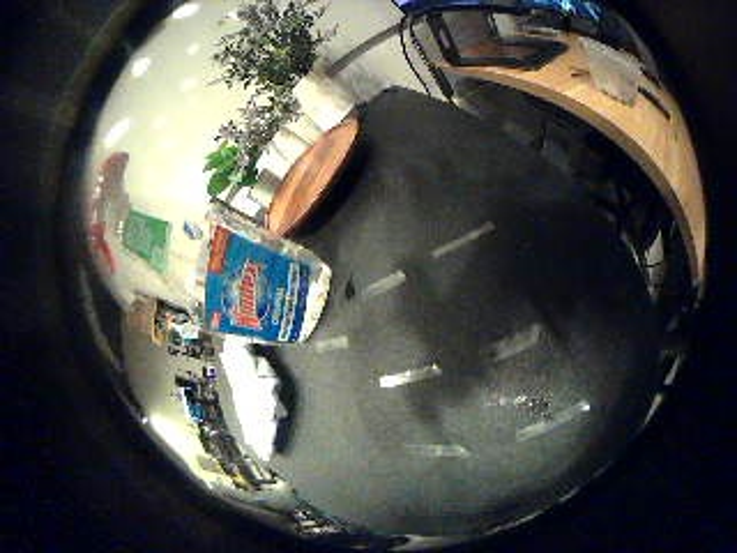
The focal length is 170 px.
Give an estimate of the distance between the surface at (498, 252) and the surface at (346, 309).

It's about 138 mm.

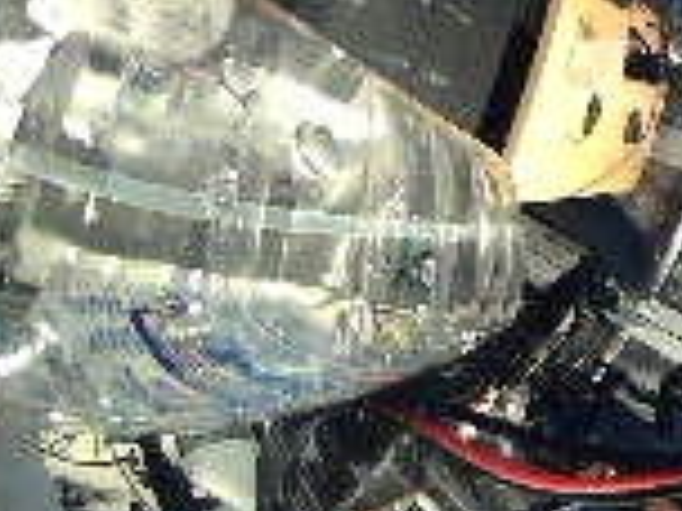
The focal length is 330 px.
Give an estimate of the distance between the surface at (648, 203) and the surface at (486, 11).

It's about 2398 mm.

